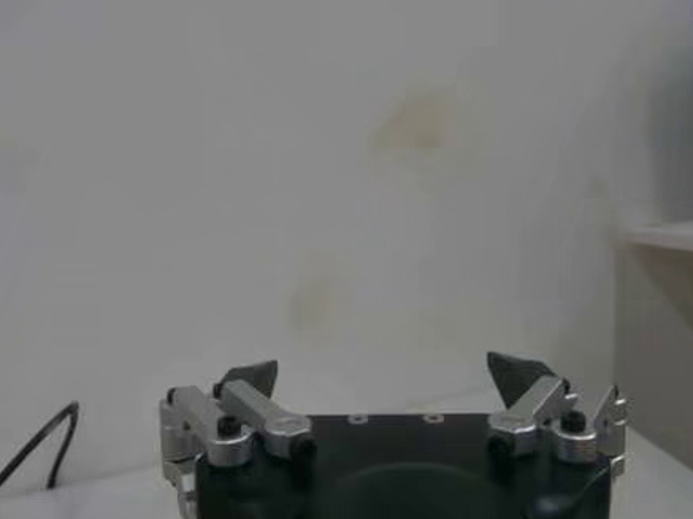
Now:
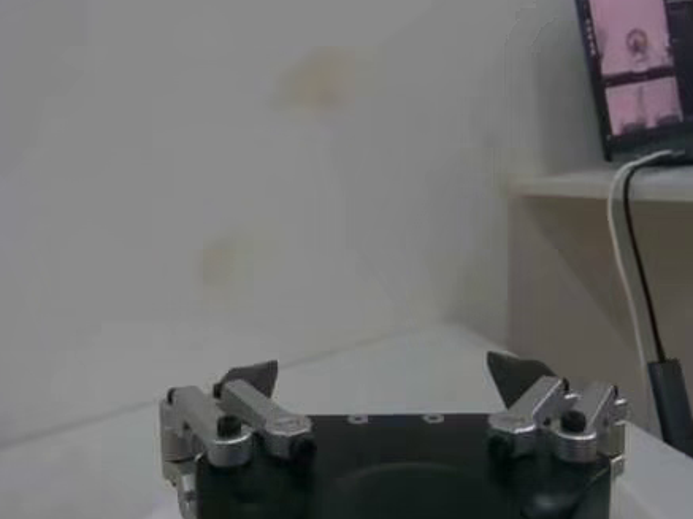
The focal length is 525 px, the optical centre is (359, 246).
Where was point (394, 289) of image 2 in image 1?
[490, 340]
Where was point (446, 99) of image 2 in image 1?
[551, 141]
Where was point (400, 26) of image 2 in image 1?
[504, 66]
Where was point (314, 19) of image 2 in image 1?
[415, 63]
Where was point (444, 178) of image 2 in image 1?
[548, 224]
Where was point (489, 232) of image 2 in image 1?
[596, 282]
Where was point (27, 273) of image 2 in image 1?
[133, 312]
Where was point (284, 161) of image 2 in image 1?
[381, 206]
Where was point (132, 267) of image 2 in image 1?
[229, 309]
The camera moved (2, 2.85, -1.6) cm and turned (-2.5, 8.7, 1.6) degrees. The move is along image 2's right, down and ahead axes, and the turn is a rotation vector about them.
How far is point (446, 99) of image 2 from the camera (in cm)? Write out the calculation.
In image 1: (551, 141)
Lens distortion: small
Corrected for the turn = (551, 141) rotated by (2.5, -8.7, -1.6) degrees = (463, 118)
Parallax in y = 118 − 99 = 19 px
Pixels from centre = 118 − 246 = -128 px
Depth = (focal length × move down − pixels from centre × move ahead) / parallax = (525 × 2.85 − (-128) × (-1.6)) / 19 = (1496.25 − 204.8) / 19 = 1291.45 / 19 = 68.0 cm
